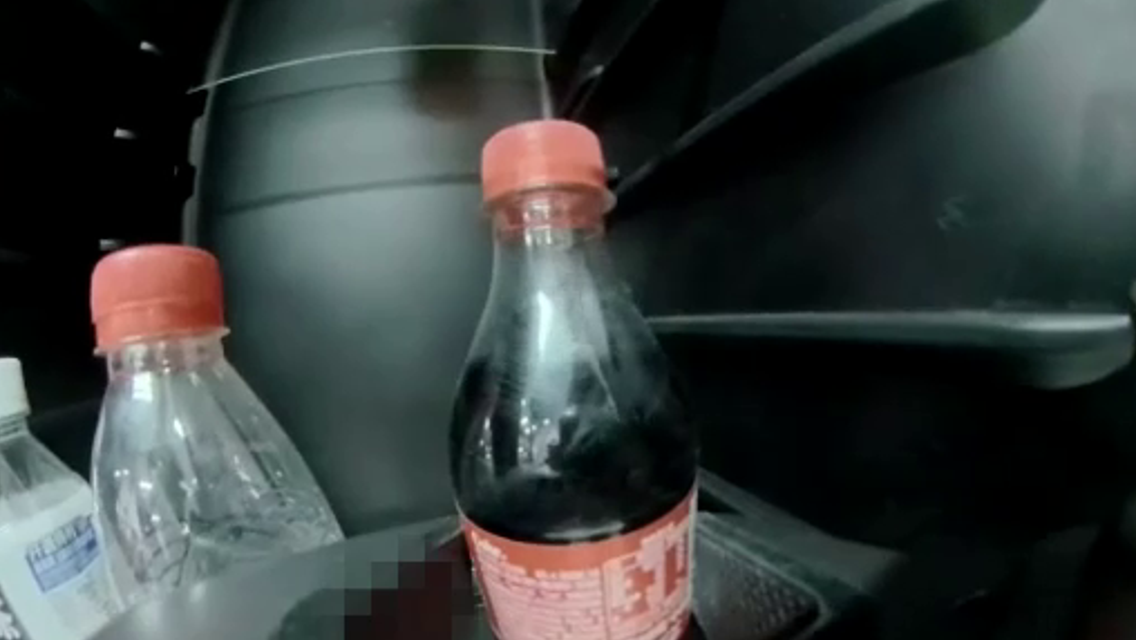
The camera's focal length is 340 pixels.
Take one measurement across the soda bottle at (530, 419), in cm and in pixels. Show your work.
Actual size: about 5.3 cm
Opposite edges: (453, 439), (674, 384)
Apparent size = sqrt((674 - 453)^2 + (439 - 384)^2) = 228 px
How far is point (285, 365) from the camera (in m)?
0.196
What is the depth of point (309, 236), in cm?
19.6
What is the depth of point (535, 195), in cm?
7.2
